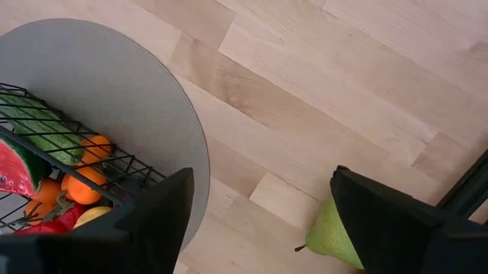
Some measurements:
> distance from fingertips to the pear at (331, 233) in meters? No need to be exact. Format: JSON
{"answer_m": 0.18}
